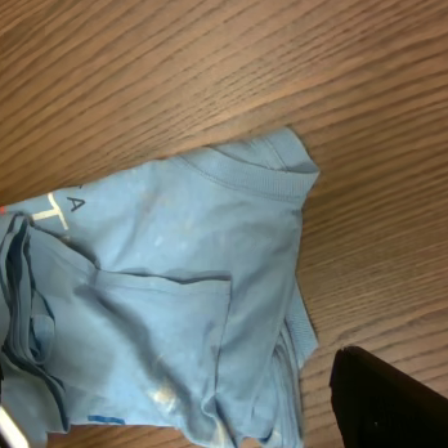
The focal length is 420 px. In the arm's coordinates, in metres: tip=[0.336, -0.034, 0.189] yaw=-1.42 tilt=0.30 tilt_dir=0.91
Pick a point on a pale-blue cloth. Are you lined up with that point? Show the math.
Pale-blue cloth: at (121, 281)
Where the gripper would land: (224, 211)
Offset right in the picture ≈ -0.071 m
Offset up in the picture ≈ -0.056 m
Picture right, in the arm's axes = (cos(yaw), sin(yaw)) = (cos(-1.42), sin(-1.42)) = (0.150, -0.989)
Picture up, in the arm's axes = (-sin(yaw), cos(yaw)) = (0.989, 0.150)
Move = offset right × picture right + offset up × picture up = -0.071 × (0.150, -0.989) + (-0.056) × (0.989, 0.150) = (-0.066, 0.062) m
New position = tip + move = (0.336, -0.034) + (-0.066, 0.062) = (0.270, 0.028) m
Length of the move = √((-0.066)² + 0.062²) = 0.091 m
Lined up (within 0.02 m)? 0.091 ≥ 0.02, so no
